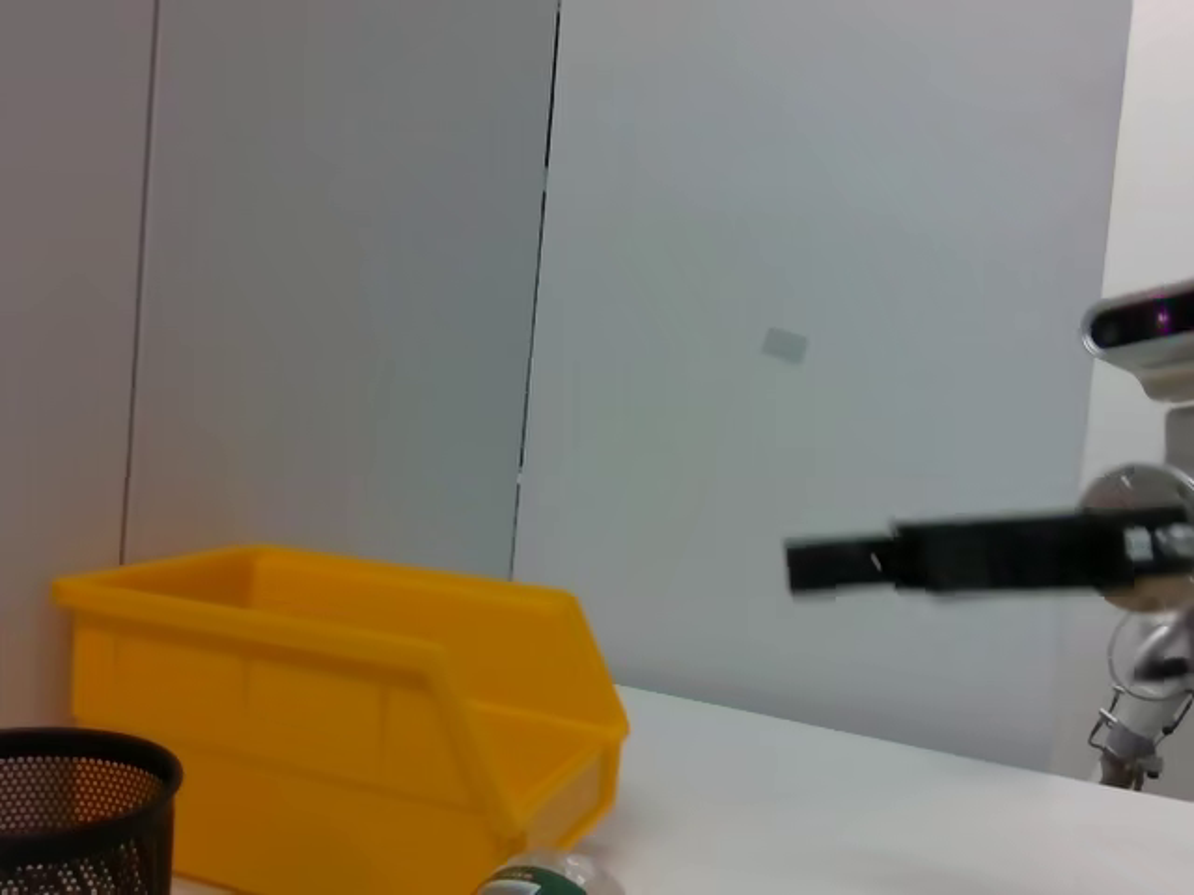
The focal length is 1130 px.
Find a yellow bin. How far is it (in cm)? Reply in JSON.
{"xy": [383, 728], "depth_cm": 43.4}
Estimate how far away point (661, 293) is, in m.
0.85
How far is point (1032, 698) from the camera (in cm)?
77.9
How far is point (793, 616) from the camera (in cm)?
83.0
